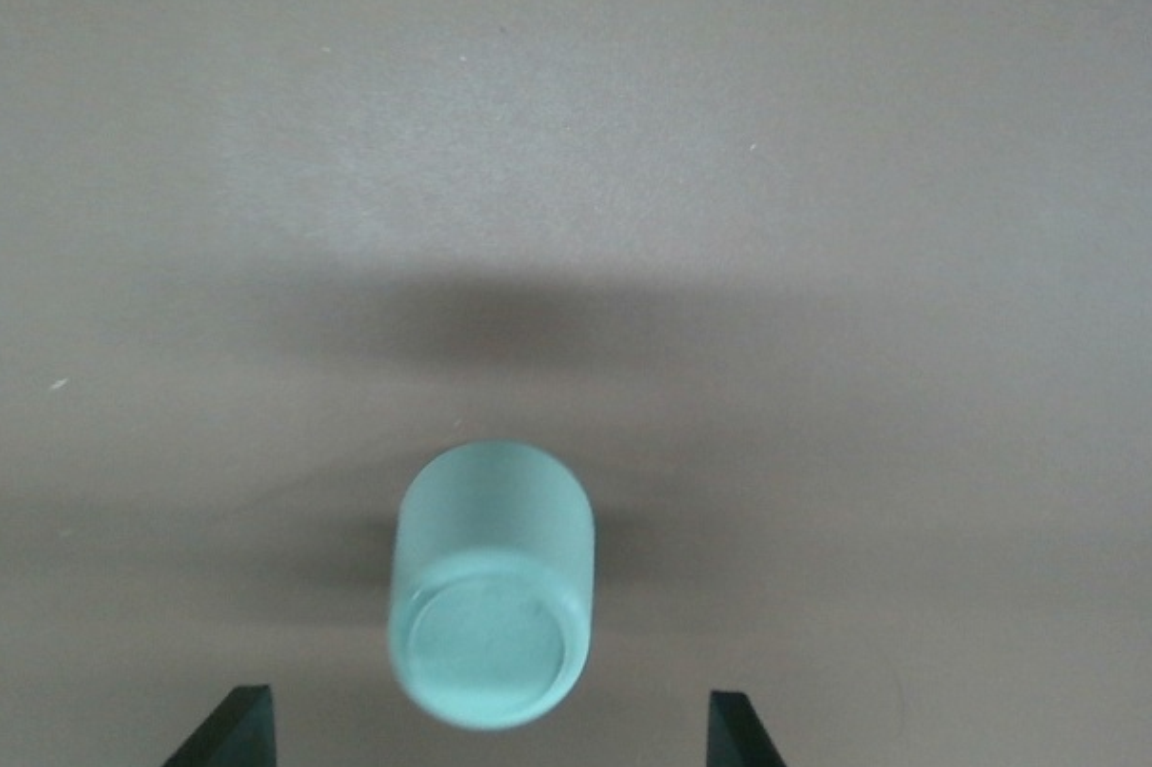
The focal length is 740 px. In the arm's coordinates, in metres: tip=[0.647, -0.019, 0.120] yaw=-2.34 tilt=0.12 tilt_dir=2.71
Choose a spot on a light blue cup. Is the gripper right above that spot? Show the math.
Light blue cup: pixel (494, 543)
Going straight down, the gripper lands at: (500, 620)
Gap right in the image: about -0.001 m
Gap up in the image: about 0.020 m
Image right, in the arm's axes = (cos(yaw), sin(yaw)) = (cos(-2.34), sin(-2.34)) = (-0.696, -0.718)
Image up, in the arm's axes = (-sin(yaw), cos(yaw)) = (0.718, -0.696)
Move = gap right * image right + gap up * image up = -0.001 * (-0.696, -0.718) + 0.020 * (0.718, -0.696) = (0.015, -0.013) m
Goal = tip + move = (0.647, -0.019) + (0.015, -0.013) = (0.662, -0.032) m
Length of the move = sqrt(0.015^2 + (-0.013)^2) = 0.01985 m
Lined up (within 0.02 m)? 0.01985 < 0.02, so yes
